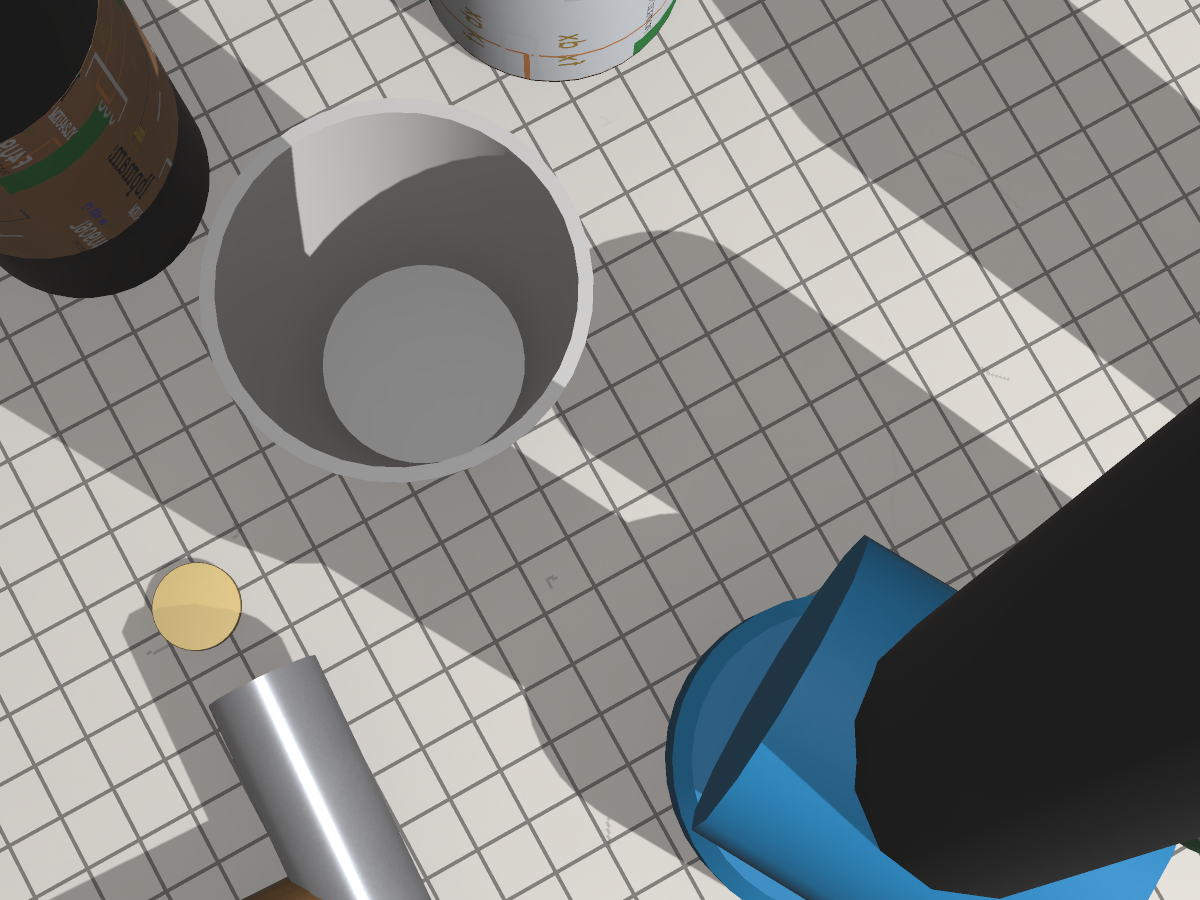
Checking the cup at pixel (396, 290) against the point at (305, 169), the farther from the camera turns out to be the cup at pixel (396, 290).
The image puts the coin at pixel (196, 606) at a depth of 44.4 centimetres.
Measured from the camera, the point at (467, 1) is 42.6 centimetres away.
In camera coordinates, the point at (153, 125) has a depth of 39.8 centimetres.
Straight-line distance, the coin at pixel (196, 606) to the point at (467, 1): 15.5 centimetres.
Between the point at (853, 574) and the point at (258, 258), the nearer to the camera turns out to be the point at (853, 574).
